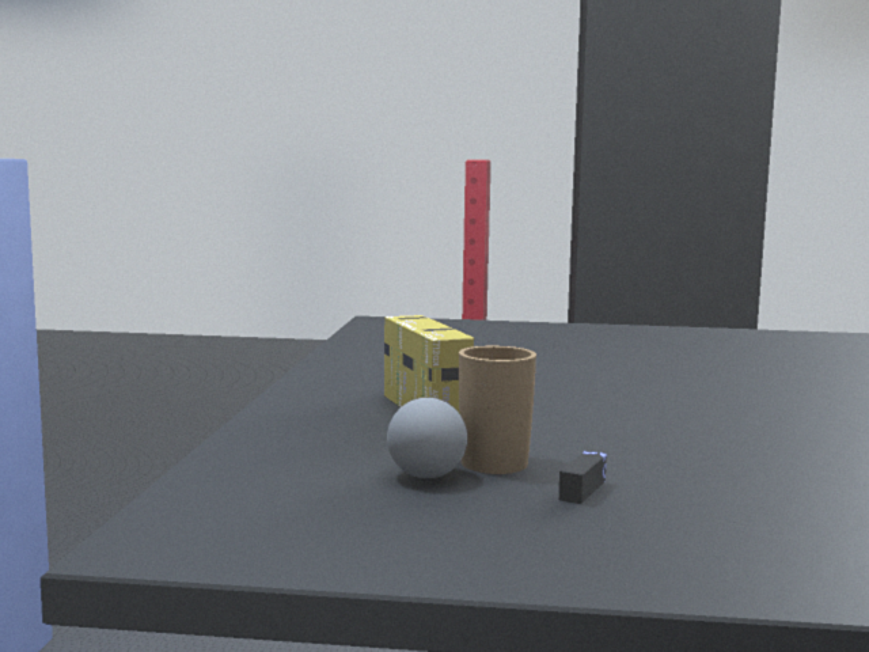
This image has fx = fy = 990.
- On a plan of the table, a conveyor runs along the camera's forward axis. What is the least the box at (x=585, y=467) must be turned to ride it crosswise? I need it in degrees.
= 63
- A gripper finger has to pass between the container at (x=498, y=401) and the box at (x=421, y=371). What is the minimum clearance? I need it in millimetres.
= 73
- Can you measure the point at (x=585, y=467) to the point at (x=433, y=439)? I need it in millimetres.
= 104
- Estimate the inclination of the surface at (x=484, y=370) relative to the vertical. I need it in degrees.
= 1
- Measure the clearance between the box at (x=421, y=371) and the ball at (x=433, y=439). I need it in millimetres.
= 94
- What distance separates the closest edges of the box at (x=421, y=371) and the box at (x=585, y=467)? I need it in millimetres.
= 155
